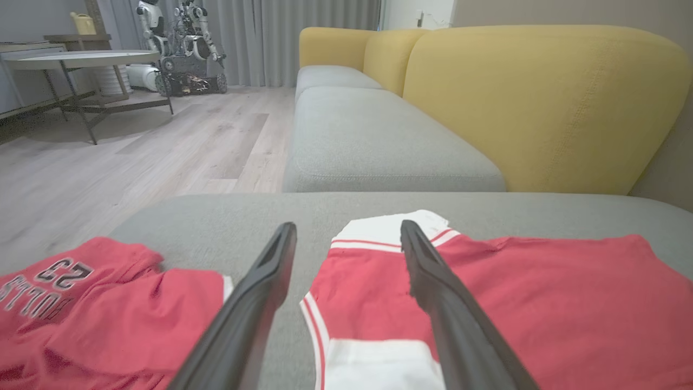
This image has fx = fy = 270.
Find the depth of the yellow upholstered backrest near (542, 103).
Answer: The yellow upholstered backrest near (542, 103) sits about 61.0 centimeters away.
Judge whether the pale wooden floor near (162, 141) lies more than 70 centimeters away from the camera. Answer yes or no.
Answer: Yes
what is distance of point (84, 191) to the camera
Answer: That's 107.3 centimeters.
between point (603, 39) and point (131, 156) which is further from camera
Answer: Point (131, 156) lies farther out.
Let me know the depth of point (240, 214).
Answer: Point (240, 214) sits about 38.5 centimeters away.
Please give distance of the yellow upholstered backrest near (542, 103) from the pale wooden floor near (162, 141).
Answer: 187.8 centimeters or so.
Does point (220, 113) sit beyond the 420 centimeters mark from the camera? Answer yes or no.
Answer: No
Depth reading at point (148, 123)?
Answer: The depth is 185.7 centimeters.
